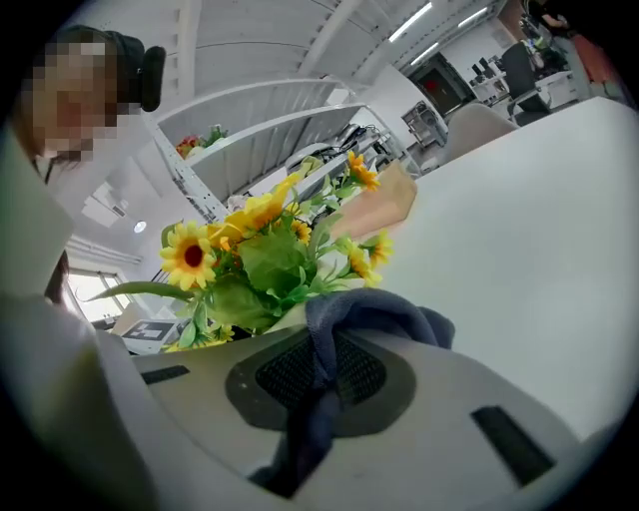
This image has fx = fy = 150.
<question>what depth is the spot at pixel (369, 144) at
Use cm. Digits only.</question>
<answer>111.7</answer>
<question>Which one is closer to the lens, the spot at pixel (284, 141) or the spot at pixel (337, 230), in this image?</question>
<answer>spot at pixel (337, 230)</answer>
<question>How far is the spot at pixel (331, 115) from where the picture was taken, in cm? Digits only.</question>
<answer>109.6</answer>
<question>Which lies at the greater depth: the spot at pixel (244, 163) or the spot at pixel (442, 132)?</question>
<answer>spot at pixel (442, 132)</answer>
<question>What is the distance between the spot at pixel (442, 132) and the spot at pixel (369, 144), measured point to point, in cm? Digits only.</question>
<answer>360.0</answer>
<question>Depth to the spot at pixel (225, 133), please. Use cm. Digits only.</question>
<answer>62.0</answer>
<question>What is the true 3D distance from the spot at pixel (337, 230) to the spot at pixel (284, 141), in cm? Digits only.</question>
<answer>107.6</answer>
